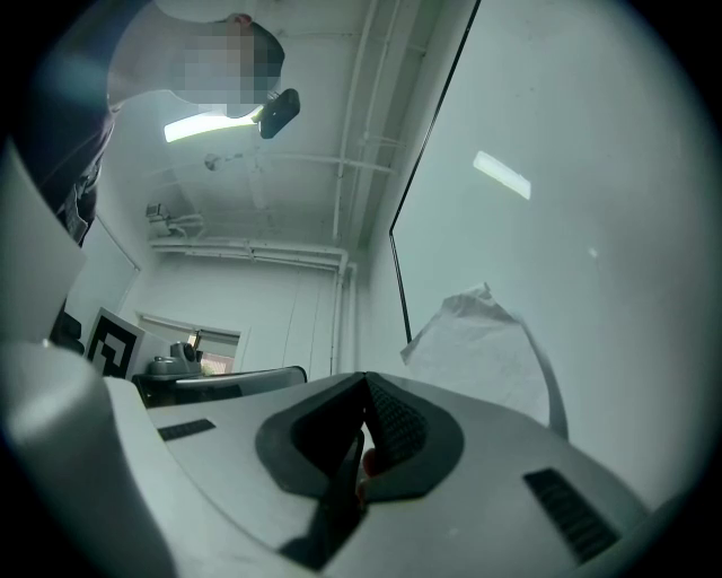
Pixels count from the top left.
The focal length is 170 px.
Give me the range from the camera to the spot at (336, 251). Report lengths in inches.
84
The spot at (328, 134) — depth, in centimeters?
165
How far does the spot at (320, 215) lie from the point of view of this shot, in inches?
101
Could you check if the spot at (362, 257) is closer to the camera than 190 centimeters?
no
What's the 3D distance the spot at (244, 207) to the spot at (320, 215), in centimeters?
129
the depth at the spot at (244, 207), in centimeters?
228
